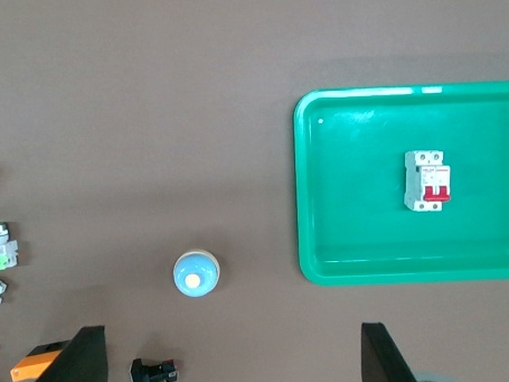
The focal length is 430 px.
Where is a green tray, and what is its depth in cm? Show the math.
Location: (360, 236)
Endpoints: (419, 85), (427, 280)
Size in the image = √((427 - 419)² + (280 - 85)²) = 195 px
Real size ≈ 26.0 cm
Distance from the camera = focal length · real size / size in the image = 430 · 26.0 / 195 = 57.3 cm
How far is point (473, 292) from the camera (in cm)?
61.4
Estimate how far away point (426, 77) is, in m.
0.58
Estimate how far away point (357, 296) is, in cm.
61.8
